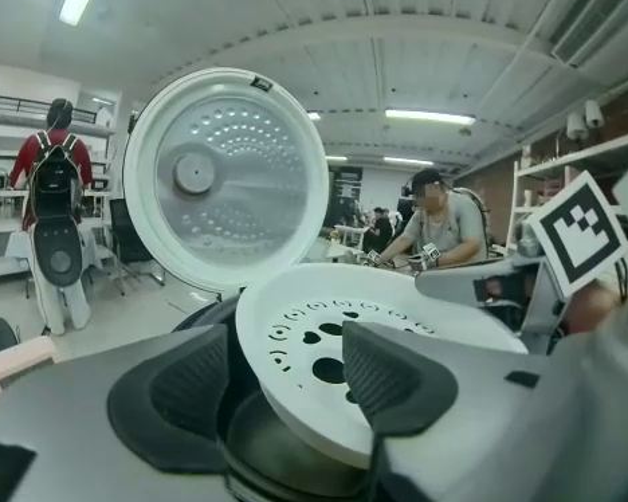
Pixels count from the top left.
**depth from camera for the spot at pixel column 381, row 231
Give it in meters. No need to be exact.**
4.32 m.

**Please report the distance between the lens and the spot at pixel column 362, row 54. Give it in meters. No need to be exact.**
1.67 m.

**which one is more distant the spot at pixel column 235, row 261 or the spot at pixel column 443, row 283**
The spot at pixel column 235, row 261.

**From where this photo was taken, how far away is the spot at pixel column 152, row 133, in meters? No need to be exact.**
0.13 m.

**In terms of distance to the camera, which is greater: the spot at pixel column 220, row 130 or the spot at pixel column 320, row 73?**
The spot at pixel column 320, row 73.

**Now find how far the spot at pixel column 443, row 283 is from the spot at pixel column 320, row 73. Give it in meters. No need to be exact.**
3.05 m.

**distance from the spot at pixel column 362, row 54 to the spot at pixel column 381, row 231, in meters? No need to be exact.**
3.30 m.

